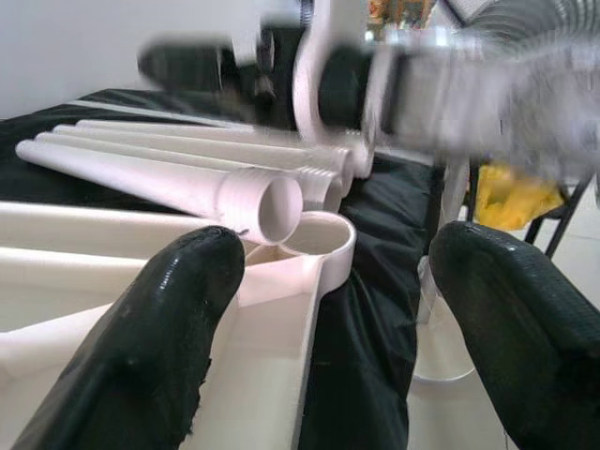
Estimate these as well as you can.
**Question:** What distance is the surface at (179, 251) from the camera at (m)? Digits only.
**Answer:** 0.078

**Question:** For this photo, is the surface at (200, 240) or the surface at (321, 234) closer to the camera?
**Answer:** surface at (200, 240)

**Question:** Depth of the surface at (545, 216) from the viewer (m)? Digits only.
**Answer:** 0.871

**Question:** Give me the depth of the surface at (502, 217). I need it in m. Digits only.
**Answer:** 0.876

**Question:** Give the 3D distance separating the surface at (321, 234) and the surface at (214, 299). I need it in m. Digits only.
**Answer:** 0.193

**Question:** Which object lies further away from the lens, the surface at (214, 299) or the surface at (391, 346)?
**Answer:** surface at (391, 346)

